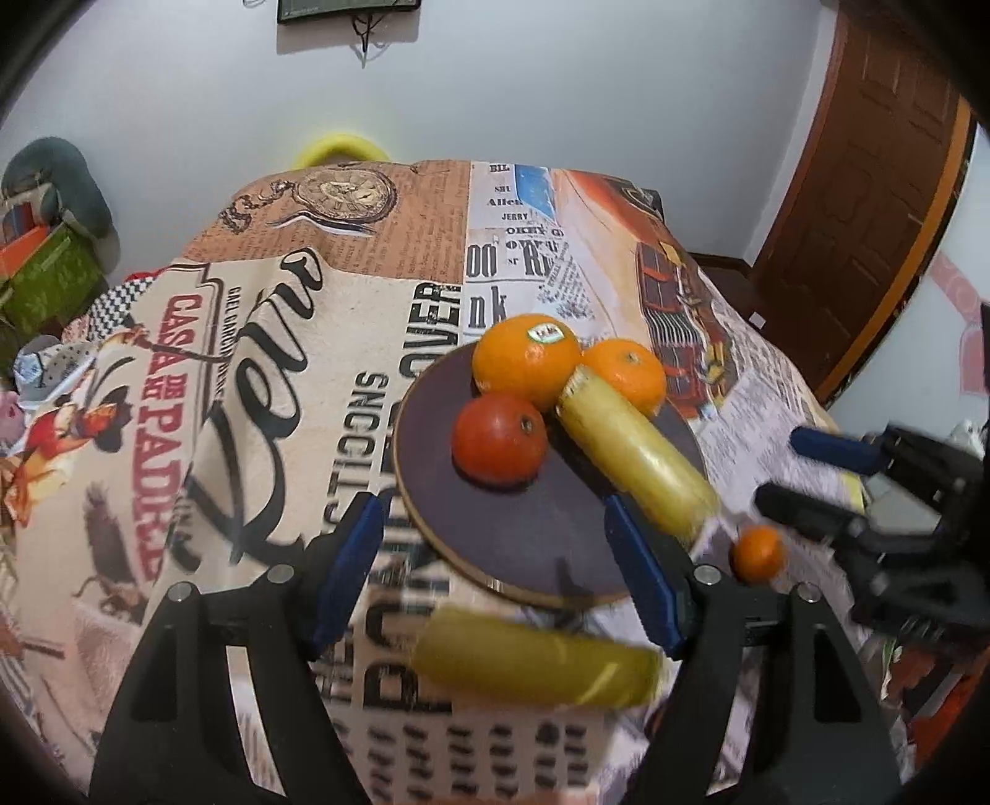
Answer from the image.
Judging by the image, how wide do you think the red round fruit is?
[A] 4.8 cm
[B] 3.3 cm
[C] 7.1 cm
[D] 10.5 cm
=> [A] 4.8 cm
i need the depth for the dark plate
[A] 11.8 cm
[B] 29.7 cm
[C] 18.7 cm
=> [C] 18.7 cm
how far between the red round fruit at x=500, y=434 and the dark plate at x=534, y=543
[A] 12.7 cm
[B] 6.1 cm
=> [B] 6.1 cm
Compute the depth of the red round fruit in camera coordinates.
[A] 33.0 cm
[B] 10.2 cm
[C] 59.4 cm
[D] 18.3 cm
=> [D] 18.3 cm
